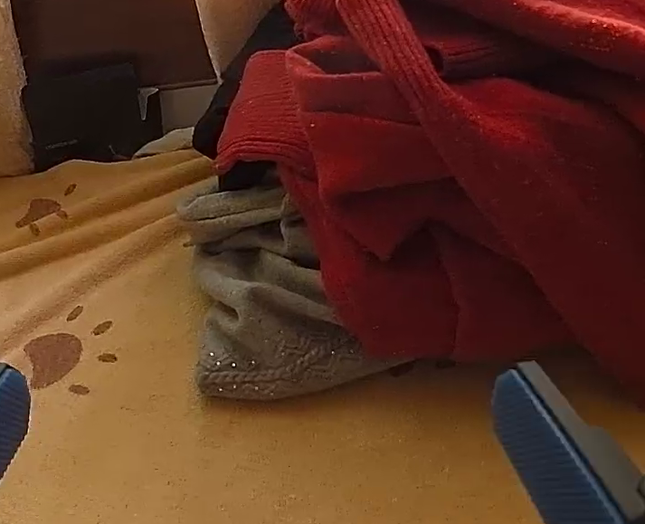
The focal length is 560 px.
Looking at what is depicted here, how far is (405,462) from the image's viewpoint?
0.254 meters

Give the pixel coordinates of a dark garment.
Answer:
(212, 123)

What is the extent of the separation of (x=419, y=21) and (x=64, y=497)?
279 millimetres

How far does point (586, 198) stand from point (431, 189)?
7.1 centimetres

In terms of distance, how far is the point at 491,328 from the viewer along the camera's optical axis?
253mm

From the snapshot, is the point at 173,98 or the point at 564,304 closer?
the point at 564,304

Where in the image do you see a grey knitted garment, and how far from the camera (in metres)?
(271, 314), 0.278 metres

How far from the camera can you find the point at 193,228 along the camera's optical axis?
32.4 centimetres

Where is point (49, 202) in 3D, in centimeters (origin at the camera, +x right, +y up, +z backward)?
(-22.1, 4.6, -41.3)

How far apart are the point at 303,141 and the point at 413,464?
0.167 metres

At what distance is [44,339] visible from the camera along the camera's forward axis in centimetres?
30.5

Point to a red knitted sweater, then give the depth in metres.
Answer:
(525, 149), 0.211 metres

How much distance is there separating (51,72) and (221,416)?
32.8cm

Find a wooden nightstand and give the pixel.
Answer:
[109,14]

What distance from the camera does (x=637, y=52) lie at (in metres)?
0.204

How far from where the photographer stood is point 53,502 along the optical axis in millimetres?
226

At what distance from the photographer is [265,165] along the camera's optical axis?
309mm

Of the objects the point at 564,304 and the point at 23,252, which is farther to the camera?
the point at 23,252

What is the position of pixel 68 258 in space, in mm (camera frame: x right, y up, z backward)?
(-177, 0, -364)

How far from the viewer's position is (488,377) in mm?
293

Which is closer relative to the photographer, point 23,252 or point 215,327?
point 215,327
